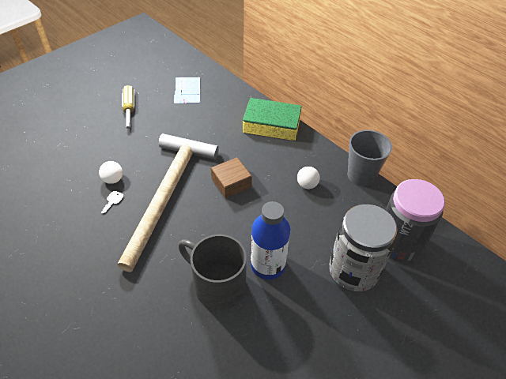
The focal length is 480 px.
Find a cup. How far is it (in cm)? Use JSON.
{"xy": [368, 148], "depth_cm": 85.9}
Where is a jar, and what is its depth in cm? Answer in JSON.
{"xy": [414, 216], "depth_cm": 67.3}
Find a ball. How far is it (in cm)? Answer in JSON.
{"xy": [308, 178], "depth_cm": 82.3}
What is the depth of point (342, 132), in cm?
144.7
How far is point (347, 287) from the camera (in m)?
0.715
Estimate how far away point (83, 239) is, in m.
0.774
